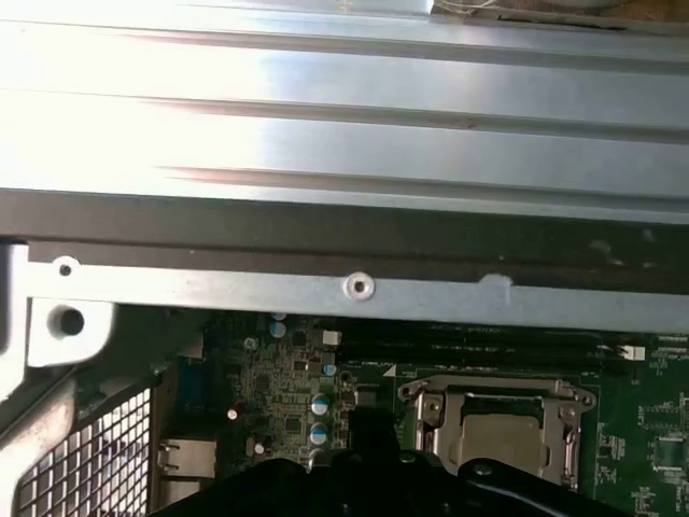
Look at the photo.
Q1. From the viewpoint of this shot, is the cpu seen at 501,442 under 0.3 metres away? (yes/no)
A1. yes

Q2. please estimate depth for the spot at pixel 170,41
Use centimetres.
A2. roughly 24.5 centimetres

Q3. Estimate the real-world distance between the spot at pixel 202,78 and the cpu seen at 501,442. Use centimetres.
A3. roughly 25.6 centimetres

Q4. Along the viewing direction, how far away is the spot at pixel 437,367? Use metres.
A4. roughly 0.220 metres

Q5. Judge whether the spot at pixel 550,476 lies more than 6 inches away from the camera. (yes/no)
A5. yes

